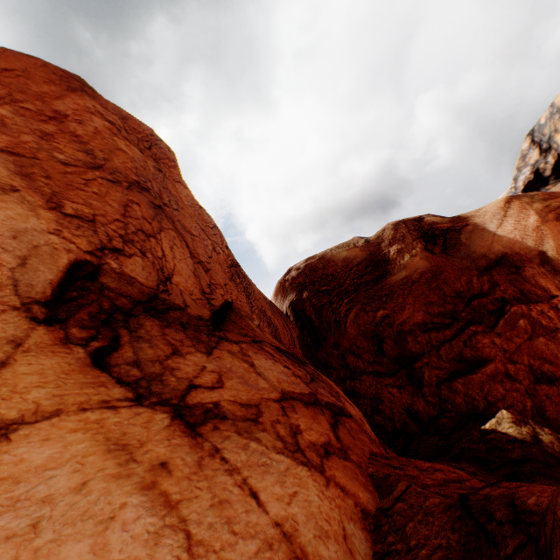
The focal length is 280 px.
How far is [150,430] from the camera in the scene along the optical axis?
280cm

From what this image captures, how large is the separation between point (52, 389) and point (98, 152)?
20.9 feet

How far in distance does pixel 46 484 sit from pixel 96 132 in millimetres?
8251

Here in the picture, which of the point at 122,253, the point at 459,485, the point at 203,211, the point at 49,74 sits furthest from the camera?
the point at 203,211

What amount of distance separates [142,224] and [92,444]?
196 inches

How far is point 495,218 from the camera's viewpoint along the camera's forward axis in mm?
12883

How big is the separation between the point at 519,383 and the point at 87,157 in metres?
15.2

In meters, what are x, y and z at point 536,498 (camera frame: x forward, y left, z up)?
(2.12, -1.95, -1.65)

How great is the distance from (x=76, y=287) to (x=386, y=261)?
13841 millimetres

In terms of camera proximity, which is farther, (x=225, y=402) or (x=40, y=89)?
(x=40, y=89)

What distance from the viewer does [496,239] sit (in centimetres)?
1247

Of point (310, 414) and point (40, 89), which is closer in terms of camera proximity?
point (310, 414)

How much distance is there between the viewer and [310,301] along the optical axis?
50.7ft

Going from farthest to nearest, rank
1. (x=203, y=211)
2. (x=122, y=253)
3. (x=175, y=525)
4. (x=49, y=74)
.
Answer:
(x=203, y=211) → (x=49, y=74) → (x=122, y=253) → (x=175, y=525)

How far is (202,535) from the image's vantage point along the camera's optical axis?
2156mm

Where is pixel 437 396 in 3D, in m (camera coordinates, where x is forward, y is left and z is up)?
(11.23, -6.30, -4.68)

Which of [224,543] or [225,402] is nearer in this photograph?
[224,543]

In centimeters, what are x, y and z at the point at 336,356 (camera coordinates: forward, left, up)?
(1367, -276, -374)

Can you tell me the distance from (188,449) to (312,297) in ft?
43.0

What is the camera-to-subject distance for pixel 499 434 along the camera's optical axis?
8352mm

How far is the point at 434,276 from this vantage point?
12.9 meters

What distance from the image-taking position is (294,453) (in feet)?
10.7

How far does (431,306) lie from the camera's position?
479 inches
